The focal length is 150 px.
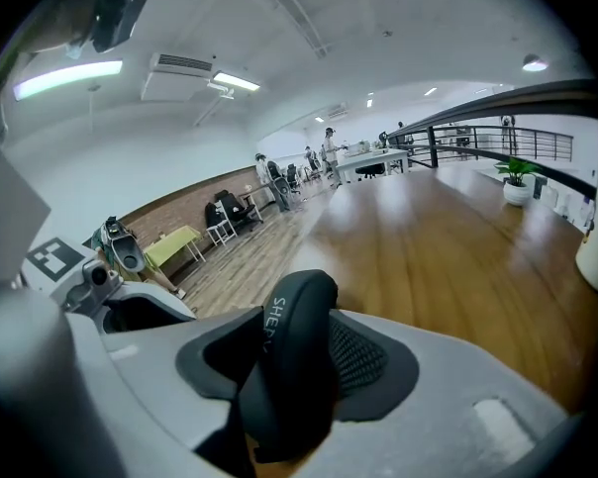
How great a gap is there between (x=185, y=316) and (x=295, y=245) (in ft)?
5.953

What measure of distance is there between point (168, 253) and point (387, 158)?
3.202 meters

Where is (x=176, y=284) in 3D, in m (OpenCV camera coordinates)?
(-2.109, 0.795, 2.097)

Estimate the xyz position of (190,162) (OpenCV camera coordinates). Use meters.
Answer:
(-2.379, -1.676, 2.636)

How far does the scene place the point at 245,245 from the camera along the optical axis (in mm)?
2534

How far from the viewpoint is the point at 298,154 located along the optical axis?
507.9 cm

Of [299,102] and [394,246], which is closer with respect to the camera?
[394,246]

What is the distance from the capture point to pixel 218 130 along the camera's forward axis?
3.122 meters

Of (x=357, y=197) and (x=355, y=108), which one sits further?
(x=355, y=108)

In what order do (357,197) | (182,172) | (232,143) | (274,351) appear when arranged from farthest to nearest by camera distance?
(232,143)
(182,172)
(357,197)
(274,351)

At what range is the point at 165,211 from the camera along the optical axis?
228.0 centimetres

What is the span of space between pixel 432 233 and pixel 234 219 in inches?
139.57

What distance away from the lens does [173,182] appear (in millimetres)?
2363

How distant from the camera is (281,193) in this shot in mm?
3528

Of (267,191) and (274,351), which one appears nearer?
(274,351)

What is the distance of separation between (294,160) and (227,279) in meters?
4.724

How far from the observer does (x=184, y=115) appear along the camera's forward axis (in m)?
2.311

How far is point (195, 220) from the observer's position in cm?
282.0

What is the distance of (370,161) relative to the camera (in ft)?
4.513

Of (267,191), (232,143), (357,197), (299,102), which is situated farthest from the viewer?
(267,191)

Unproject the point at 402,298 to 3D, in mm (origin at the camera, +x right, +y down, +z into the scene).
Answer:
(113, 65, 139)

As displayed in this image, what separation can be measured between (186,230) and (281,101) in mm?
3851

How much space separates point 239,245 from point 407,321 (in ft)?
9.067
